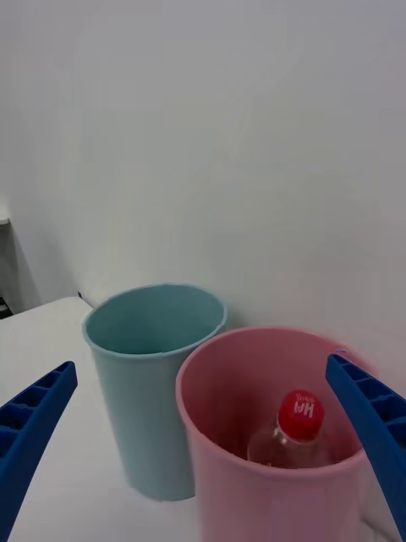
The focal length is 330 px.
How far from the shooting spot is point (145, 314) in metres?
0.455

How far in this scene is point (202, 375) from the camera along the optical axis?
32.0 centimetres

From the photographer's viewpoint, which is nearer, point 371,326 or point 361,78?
point 361,78

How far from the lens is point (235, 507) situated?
23.6cm

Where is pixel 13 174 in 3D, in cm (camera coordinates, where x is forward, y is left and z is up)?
(114.8, 64.7, 34.7)

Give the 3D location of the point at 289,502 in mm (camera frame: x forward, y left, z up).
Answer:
(210, -58, -147)

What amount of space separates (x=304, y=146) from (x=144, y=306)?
0.280 meters

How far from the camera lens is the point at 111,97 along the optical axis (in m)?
0.516

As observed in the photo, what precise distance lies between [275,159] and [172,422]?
285 mm

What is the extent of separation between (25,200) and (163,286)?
91.1cm

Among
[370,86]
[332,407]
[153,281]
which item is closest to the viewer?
[370,86]

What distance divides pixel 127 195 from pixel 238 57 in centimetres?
30.6

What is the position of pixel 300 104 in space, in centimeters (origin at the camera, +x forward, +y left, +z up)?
(28.7, -8.8, 14.7)

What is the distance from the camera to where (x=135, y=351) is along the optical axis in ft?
1.490

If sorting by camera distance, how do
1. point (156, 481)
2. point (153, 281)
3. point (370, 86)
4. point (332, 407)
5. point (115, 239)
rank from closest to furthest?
1. point (370, 86)
2. point (332, 407)
3. point (156, 481)
4. point (153, 281)
5. point (115, 239)

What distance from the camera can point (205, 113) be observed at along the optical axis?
374mm

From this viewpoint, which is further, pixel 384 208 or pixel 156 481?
pixel 156 481

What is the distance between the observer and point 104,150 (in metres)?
0.583

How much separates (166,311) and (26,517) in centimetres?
29.8

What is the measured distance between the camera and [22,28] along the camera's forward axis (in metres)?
0.705

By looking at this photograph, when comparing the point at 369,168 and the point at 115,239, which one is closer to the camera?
the point at 369,168

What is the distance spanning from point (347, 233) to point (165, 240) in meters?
0.292

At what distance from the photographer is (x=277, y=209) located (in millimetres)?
339
